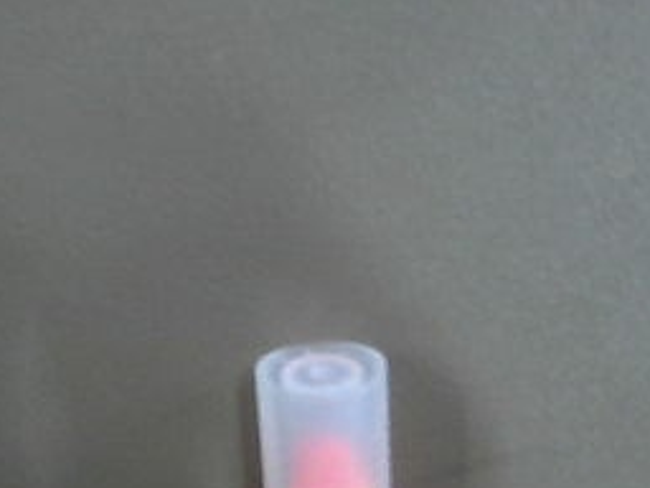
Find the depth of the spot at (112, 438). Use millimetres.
The distance from the camera to the spot at (112, 438) is 150 millimeters.

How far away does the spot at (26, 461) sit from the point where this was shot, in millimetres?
The spot at (26, 461) sits 150 millimeters from the camera.

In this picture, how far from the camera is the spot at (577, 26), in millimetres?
Along the camera's viewing axis, the spot at (577, 26) is 141 millimeters out.

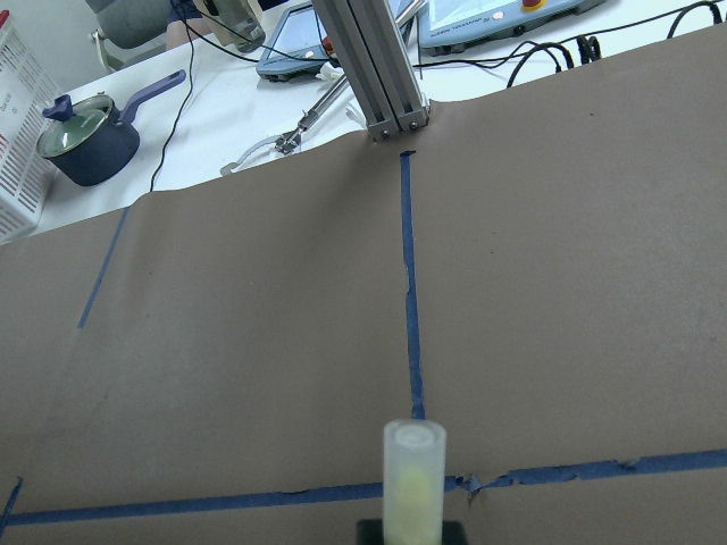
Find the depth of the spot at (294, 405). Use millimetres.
The distance from the camera to the spot at (294, 405) is 437 millimeters.

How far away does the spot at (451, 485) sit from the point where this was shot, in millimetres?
The spot at (451, 485) sits 355 millimeters from the camera.

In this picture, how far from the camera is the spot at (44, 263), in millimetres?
Along the camera's viewing axis, the spot at (44, 263) is 722 millimeters out.

